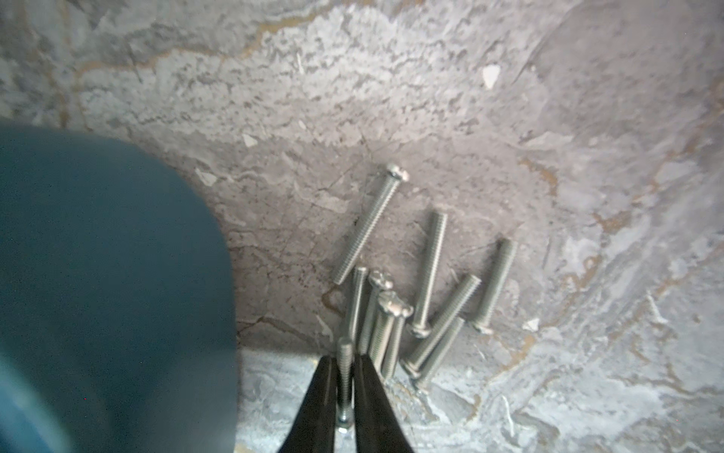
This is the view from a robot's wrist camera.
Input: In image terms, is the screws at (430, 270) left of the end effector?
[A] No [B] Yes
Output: A
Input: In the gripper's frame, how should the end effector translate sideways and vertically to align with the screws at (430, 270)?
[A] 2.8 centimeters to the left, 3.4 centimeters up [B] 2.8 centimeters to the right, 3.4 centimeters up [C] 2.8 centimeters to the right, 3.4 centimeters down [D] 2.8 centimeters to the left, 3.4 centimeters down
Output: B
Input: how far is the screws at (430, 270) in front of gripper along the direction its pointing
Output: 1.1 centimeters.
